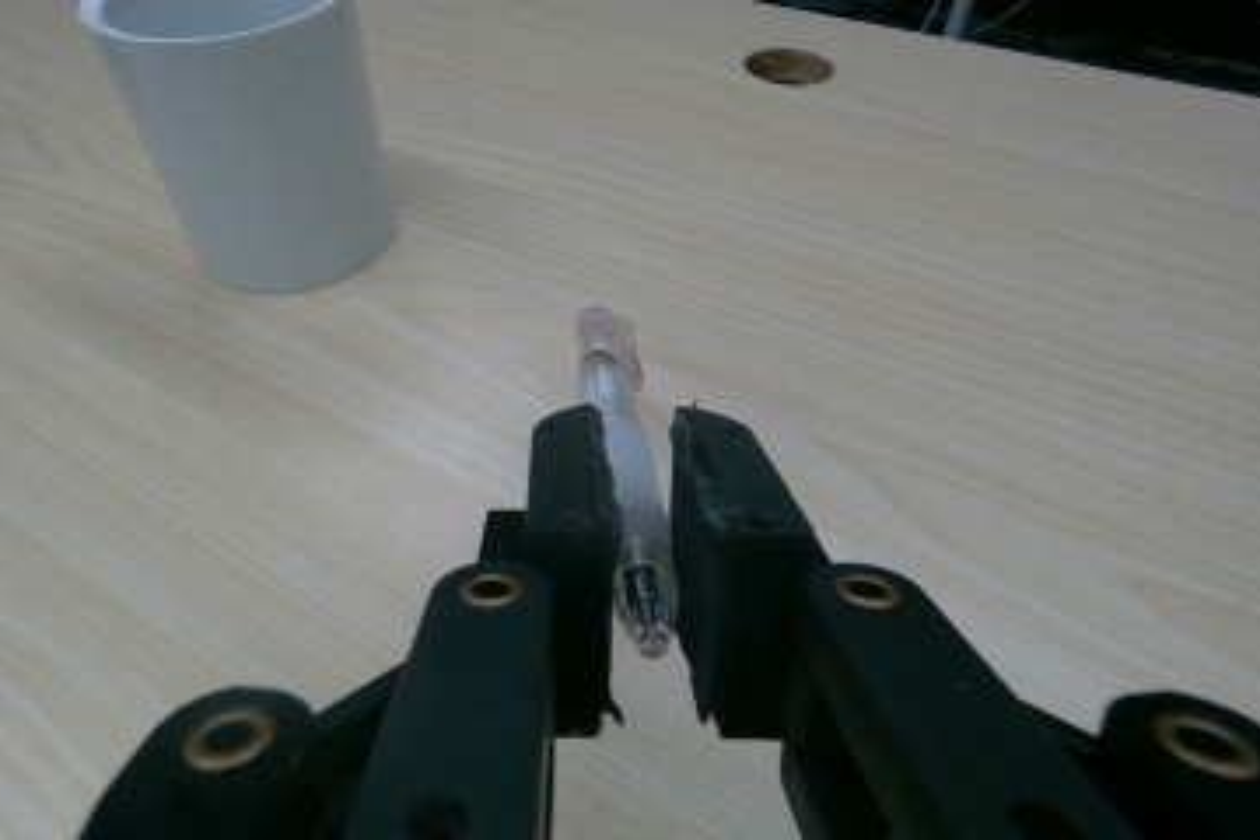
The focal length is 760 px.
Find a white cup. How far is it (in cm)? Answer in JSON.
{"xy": [239, 71], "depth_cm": 23.0}
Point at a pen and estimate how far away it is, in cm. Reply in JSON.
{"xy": [645, 586], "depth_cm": 8.7}
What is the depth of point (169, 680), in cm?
19.0
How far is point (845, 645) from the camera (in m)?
0.063
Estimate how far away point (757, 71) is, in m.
0.442
